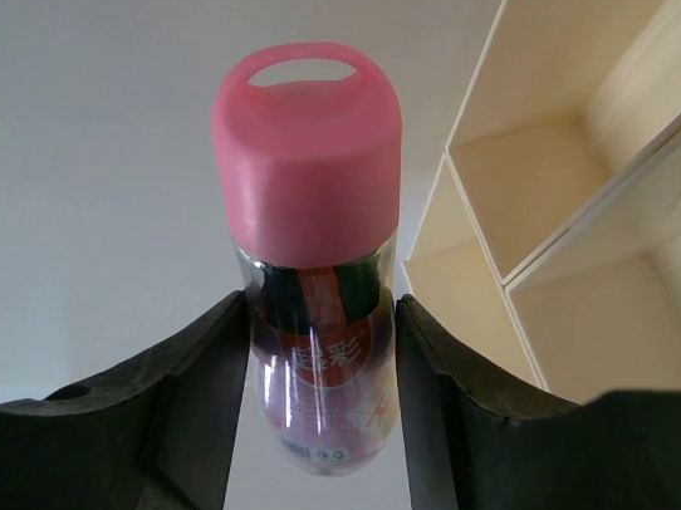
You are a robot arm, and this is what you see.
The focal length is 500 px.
Operator: What's farther from the viewpoint: the spot at pixel column 456, row 486 or the spot at pixel column 403, row 315?
A: the spot at pixel column 456, row 486 B: the spot at pixel column 403, row 315
Robot: B
Operator: Tell me how far into the scene the spot at pixel column 180, row 255 sits, measured from the camera.
A: 18.9in B: 13.1in
Robot: B
Operator: From where the camera is, is the spot at pixel column 415, row 163 the more distant one compared to the spot at pixel column 44, row 175?
A: No B: Yes
Robot: B
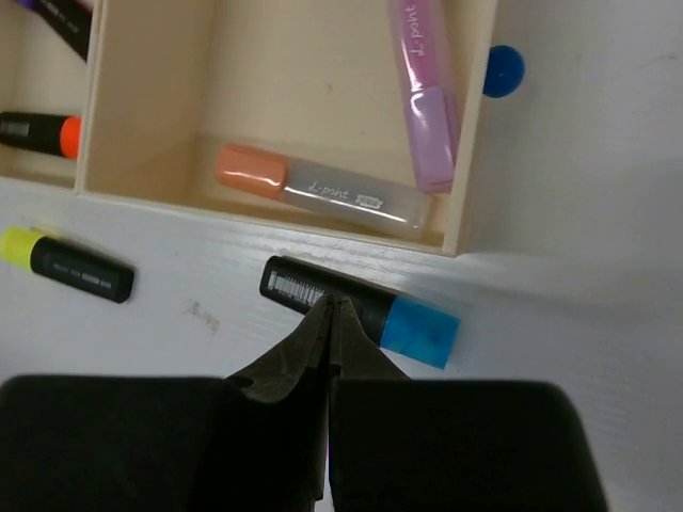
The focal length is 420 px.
Operator: What's farther from the viewpoint: the spot at pixel column 446, row 248 or the spot at pixel column 435, row 417?
A: the spot at pixel column 435, row 417 B: the spot at pixel column 446, row 248
Robot: B
Operator: Tell me how far into the scene the spot at pixel column 650, row 168 sits, measured from the camera.
A: 7.0in B: 3.6in
Robot: A
Operator: From where the camera is, is the spot at pixel column 536, row 173 the more distant one compared to the spot at pixel column 18, row 181?
A: Yes B: No
Robot: B
